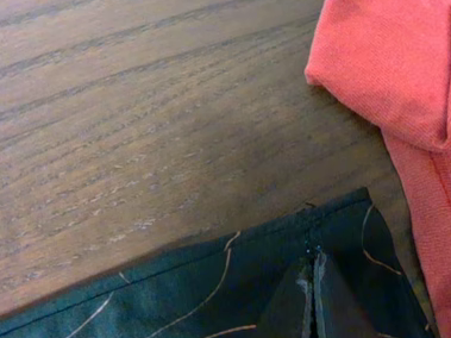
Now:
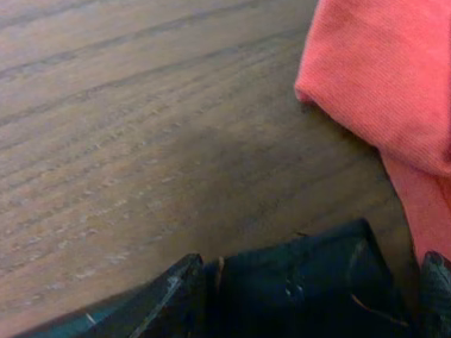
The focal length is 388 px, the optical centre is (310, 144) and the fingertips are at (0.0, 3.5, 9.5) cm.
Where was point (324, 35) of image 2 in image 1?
[332, 24]
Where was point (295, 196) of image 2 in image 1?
[305, 171]
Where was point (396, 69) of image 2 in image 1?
[398, 56]
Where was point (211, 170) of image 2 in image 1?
[228, 147]
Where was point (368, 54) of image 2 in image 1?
[372, 42]
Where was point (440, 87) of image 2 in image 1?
[437, 72]
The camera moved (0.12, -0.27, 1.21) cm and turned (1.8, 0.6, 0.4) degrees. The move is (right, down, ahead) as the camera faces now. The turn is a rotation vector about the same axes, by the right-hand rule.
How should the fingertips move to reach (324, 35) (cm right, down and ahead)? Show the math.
Match in image 1: (332, 24)
Lens distortion: small
With the camera's turn undone = (332, 24) rotated by (-1.8, -0.6, -0.4) degrees = (327, 37)
Disparity in x = 327 - 324 = 3 px, too small to triangulate
Estimated depth ≈ 11.3 cm
Right of the camera = (x - centre x) * depth / focal length = (324 - 310) * 11.3 / 388 = 0.4 cm
Down from the camera = (y - centre y) * depth / focal length = (35 - 144) * 11.3 / 388 = -3.2 cm
From the fingertips = (right, down, depth) - fingertips = (0.4, -3.2, 11.3) - (0.0, 3.5, 9.5) = (0.4, -6.7, 1.8) cm
If I closed now, would that point be between the fingertips? no
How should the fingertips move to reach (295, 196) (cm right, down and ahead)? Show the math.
Match in image 1: (305, 171)
Lens distortion: small
With the camera's turn undone = (305, 171) rotated by (-1.8, -0.6, -0.4) degrees = (301, 183)
Disparity in y = 183 - 196 = -13 px
Pixels from centre = 183 - 144 = 39 px
Depth = (focal length * move down - pixels from centre * move ahead) / disparity = (388 * (-0.27) - 39 * 1.21) / (-13) = (-104.76 - 47.19) / (-13) = -151.95 / (-13) = 11.7 cm
Right of the camera = (x - centre x) * depth / focal length = (295 - 310) * 11.7 / 388 = -0.5 cm
Down from the camera = (y - centre y) * depth / focal length = (196 - 144) * 11.7 / 388 = 1.6 cm
From the fingertips = (right, down, depth) - fingertips = (-0.5, 1.6, 11.7) - (0.0, 3.5, 9.5) = (-0.5, -1.9, 2.2) cm
If I closed now, would that point be between the fingertips? no
